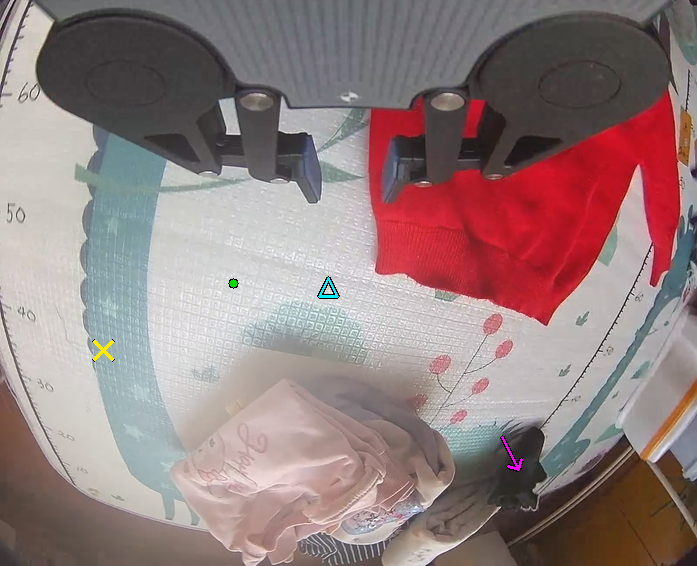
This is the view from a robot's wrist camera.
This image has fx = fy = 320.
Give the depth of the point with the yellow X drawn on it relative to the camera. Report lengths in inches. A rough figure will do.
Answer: 9 inches.
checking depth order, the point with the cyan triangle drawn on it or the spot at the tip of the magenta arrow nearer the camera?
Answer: The point with the cyan triangle drawn on it.
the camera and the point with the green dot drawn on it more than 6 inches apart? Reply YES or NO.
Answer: YES.
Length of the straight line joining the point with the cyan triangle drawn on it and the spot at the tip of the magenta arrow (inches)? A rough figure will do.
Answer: 17 inches.
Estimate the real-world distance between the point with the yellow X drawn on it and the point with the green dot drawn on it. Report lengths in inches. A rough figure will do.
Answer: 6 inches.
